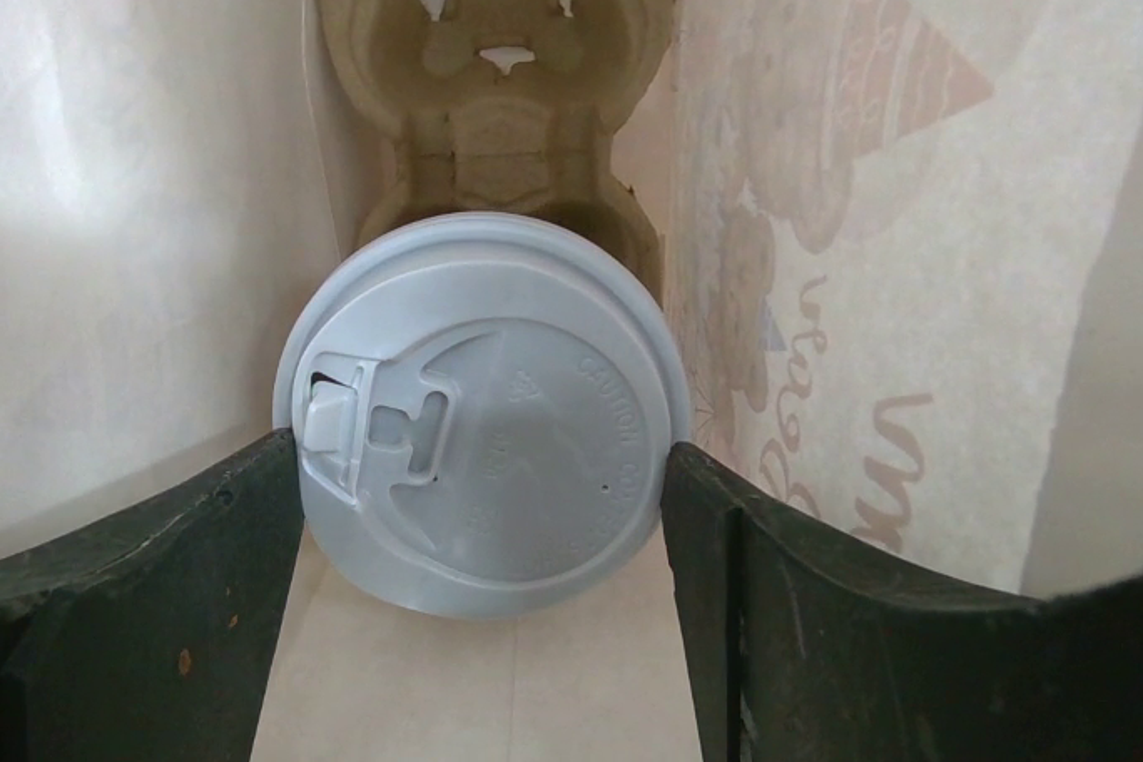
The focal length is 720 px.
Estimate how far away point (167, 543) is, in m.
0.090
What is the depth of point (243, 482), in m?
0.116
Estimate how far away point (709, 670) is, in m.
0.110
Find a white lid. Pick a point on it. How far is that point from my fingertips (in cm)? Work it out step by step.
Where the fingertips would meet: at (482, 452), depth ≈ 14.9 cm
White lid: at (480, 401), depth ≈ 13.9 cm
Ahead = object depth − fingertip depth = 13.9 − 14.9 = -1.0 cm
Right of the fingertips ≈ 0.0 cm
Down from the fingertips ≈ -1.1 cm
Distance = √(ahead² + right² + down²) = √((-1.0)² + 0.0² + (-1.1)²) = 1.5 cm
